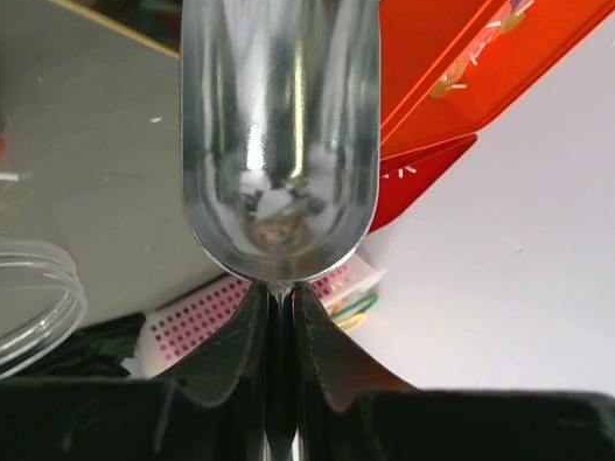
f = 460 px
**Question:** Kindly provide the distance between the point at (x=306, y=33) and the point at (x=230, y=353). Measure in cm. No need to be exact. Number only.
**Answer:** 8

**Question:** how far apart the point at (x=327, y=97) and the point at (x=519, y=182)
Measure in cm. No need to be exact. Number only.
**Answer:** 46

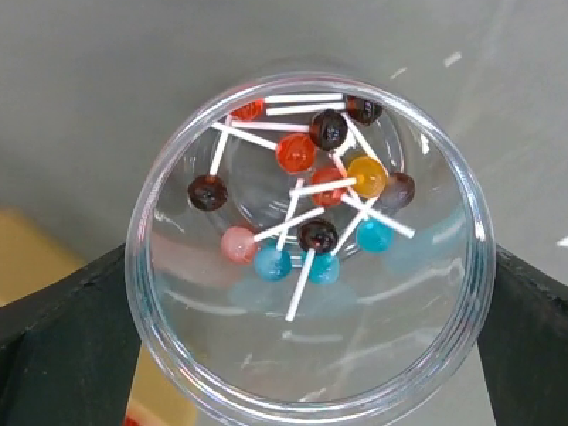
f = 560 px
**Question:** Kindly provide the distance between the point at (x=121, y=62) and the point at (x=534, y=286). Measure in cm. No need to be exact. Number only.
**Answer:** 16

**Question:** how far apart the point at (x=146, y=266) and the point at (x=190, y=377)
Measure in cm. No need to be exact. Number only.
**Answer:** 3

